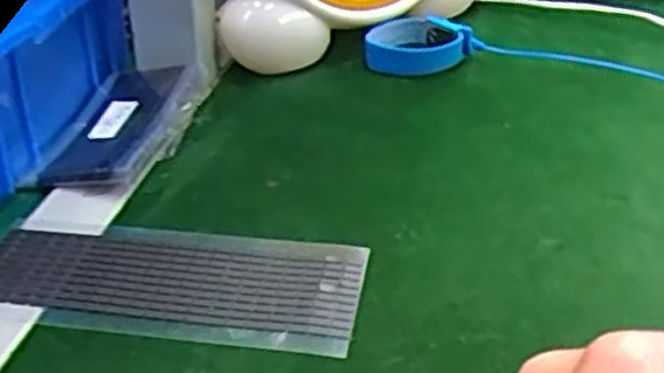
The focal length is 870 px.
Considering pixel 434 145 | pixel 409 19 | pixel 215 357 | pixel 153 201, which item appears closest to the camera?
pixel 215 357

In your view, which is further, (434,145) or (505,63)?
(505,63)

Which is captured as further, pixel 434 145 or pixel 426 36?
pixel 426 36

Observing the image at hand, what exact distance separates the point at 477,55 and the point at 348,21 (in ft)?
0.278

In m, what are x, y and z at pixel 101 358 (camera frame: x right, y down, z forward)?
(-0.087, 0.065, 0.330)

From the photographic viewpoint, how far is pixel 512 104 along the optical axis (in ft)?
1.663

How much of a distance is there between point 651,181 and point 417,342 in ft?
0.553

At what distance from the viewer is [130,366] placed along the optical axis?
0.326m

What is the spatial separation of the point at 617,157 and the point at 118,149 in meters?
0.257

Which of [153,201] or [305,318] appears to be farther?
[153,201]

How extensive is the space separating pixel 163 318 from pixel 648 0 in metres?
0.472

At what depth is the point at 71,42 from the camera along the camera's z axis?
47.4cm

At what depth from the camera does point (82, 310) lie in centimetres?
35.0

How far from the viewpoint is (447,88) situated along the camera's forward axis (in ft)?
1.746

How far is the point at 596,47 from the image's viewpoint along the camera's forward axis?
0.602 metres

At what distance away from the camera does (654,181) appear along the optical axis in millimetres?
432

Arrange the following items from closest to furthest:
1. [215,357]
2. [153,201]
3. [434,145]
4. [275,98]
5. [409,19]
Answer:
[215,357]
[153,201]
[434,145]
[275,98]
[409,19]

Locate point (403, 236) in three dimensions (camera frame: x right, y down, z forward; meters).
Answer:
(0.032, 0.023, 0.394)

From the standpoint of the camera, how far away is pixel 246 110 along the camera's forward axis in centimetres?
50.5

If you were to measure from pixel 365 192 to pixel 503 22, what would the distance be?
0.816ft

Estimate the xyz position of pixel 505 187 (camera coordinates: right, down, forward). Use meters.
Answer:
(0.085, 0.001, 0.427)

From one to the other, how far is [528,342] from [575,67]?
9.75 inches

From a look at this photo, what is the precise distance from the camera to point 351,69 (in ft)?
1.801
